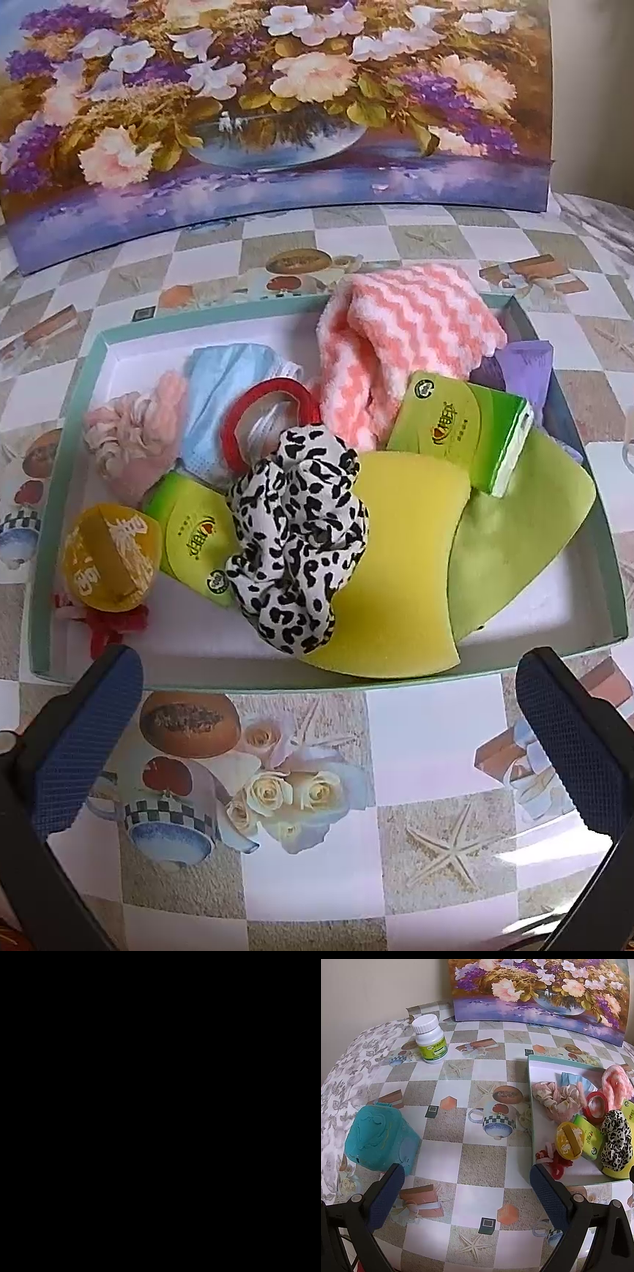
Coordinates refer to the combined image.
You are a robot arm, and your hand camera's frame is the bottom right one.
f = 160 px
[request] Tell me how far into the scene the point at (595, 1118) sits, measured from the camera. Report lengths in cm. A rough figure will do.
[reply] Seen from the camera, the point at (595, 1118) lies at a depth of 21 cm.
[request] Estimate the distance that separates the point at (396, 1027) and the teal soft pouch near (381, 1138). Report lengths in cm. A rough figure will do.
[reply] As the crow flies, the point at (396, 1027) to the teal soft pouch near (381, 1138) is 49 cm.
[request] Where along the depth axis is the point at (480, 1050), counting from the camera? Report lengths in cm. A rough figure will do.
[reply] The z-distance from the camera to the point at (480, 1050) is 34 cm.
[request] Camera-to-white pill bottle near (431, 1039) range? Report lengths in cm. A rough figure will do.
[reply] The z-distance from the camera to the white pill bottle near (431, 1039) is 27 cm.
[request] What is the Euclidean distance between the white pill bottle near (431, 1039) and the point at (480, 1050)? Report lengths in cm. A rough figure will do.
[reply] Between the white pill bottle near (431, 1039) and the point at (480, 1050), the distance is 12 cm.
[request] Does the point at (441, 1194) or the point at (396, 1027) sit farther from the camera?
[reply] Of the point at (441, 1194) and the point at (396, 1027), the more distant from the viewpoint is the point at (396, 1027).
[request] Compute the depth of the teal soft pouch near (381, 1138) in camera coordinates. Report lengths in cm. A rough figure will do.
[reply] In camera coordinates, the teal soft pouch near (381, 1138) has a depth of 15 cm.
